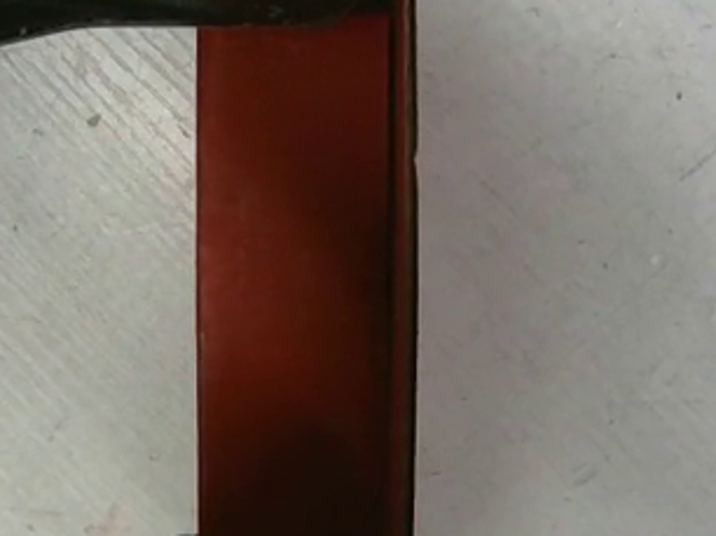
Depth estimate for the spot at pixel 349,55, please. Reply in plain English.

Relative to the camera, the spot at pixel 349,55 sits at a depth of 9.4 centimeters.

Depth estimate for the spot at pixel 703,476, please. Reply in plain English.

Relative to the camera, the spot at pixel 703,476 sits at a depth of 20.4 centimeters.

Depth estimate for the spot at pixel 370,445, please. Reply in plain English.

Relative to the camera, the spot at pixel 370,445 sits at a depth of 10.0 centimeters.

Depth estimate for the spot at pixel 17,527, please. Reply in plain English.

Relative to the camera, the spot at pixel 17,527 sits at a depth of 21.8 centimeters.

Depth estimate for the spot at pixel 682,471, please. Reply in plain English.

Relative to the camera, the spot at pixel 682,471 sits at a depth of 20.4 centimeters.

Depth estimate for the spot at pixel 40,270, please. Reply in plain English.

Relative to the camera, the spot at pixel 40,270 sits at a depth of 19.6 centimeters.

